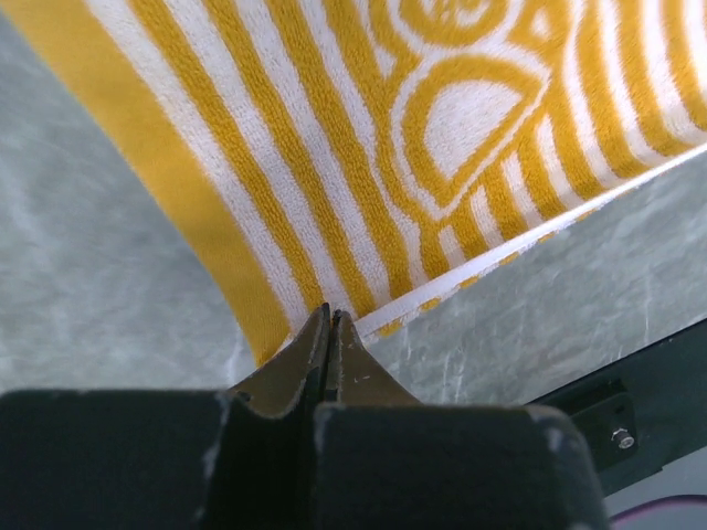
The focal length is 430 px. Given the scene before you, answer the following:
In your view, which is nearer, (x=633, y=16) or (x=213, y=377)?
(x=633, y=16)

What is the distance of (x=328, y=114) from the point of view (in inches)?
5.92

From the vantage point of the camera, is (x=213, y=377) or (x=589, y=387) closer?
(x=213, y=377)

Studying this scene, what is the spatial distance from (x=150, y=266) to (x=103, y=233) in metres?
0.021

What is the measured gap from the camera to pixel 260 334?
188 millimetres

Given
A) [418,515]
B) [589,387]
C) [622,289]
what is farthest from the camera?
[589,387]

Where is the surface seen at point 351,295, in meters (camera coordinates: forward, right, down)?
(0.182, 0.000, 0.012)

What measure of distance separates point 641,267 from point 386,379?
0.640 ft

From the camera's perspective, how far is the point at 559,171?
0.175m

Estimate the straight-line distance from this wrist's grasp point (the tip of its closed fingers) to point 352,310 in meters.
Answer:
0.036

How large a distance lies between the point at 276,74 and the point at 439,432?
13.7cm

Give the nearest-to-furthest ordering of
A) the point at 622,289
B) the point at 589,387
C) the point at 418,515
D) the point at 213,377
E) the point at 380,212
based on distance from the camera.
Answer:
the point at 418,515, the point at 380,212, the point at 213,377, the point at 622,289, the point at 589,387

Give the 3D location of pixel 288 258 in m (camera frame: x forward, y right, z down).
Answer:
(0.172, -0.025, -0.004)

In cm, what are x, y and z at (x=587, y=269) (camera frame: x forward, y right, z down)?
(21.4, 11.7, 0.1)

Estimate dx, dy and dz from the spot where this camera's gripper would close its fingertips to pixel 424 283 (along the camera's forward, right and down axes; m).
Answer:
(0.035, 0.037, -0.011)

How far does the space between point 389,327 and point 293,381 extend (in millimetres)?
116

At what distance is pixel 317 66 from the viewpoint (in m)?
0.143

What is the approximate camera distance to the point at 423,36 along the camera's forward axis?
144 millimetres

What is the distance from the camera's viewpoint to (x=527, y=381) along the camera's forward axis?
9.68 inches

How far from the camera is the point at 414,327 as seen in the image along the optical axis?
0.693ft

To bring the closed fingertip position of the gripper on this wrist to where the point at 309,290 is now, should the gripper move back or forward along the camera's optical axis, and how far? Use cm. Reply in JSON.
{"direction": "forward", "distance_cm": 2.9}

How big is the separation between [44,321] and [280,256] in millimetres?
100

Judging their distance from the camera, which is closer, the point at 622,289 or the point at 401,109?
the point at 401,109

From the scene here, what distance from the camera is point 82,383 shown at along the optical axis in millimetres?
191

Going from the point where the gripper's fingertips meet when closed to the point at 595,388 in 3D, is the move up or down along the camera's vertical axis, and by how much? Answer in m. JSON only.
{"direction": "down", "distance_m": 0.055}

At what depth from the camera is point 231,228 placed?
0.164m

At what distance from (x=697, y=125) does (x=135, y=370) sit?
0.858 feet
